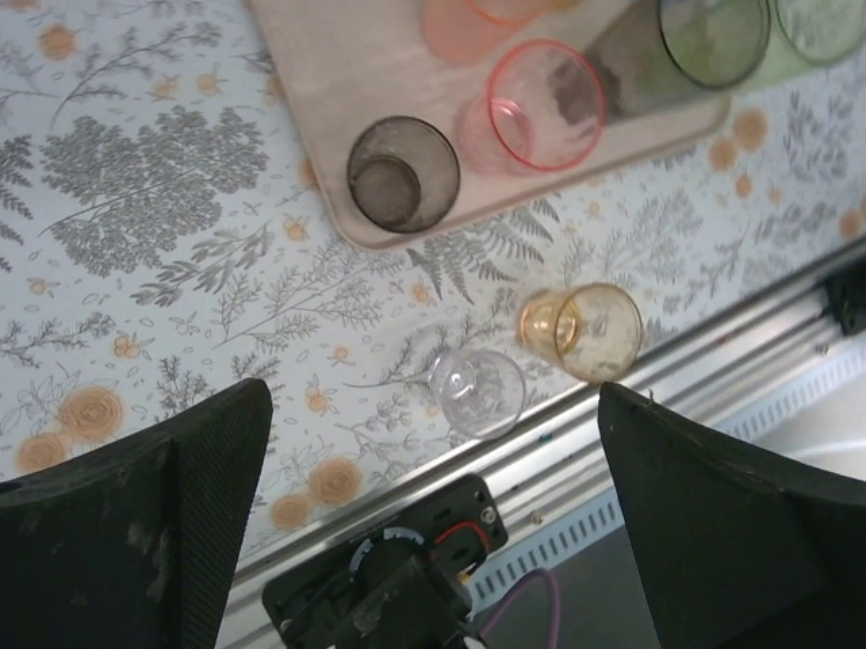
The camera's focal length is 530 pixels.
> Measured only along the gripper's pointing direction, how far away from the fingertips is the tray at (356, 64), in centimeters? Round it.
around 32 centimeters
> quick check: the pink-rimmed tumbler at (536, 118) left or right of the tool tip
right
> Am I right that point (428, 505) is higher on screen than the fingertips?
no
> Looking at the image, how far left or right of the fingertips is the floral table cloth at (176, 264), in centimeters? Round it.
left: 18 centimeters
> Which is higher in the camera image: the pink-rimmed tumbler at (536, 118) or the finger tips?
the pink-rimmed tumbler at (536, 118)
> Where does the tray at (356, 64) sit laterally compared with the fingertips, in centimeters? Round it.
left: 6 centimeters
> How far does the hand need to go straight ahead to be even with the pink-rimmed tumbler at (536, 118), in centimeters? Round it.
around 33 centimeters
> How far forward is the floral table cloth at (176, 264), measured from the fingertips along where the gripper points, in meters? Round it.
around 0.19 meters
